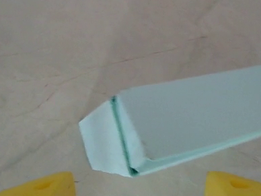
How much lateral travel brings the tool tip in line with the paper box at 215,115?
right: 40mm
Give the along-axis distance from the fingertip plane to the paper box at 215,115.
48mm
